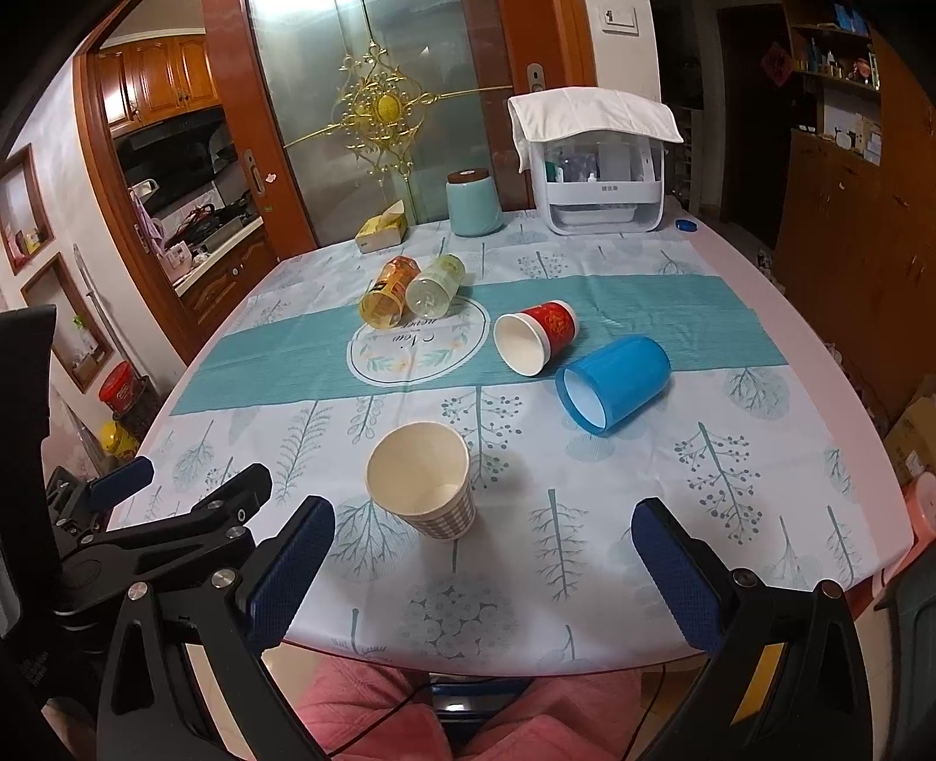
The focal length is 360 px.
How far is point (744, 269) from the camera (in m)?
0.55
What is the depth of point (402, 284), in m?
0.53
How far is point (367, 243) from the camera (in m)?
0.77
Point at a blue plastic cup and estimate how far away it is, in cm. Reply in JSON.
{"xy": [609, 384], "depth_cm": 32.0}
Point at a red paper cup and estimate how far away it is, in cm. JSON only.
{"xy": [531, 336], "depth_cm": 39.2}
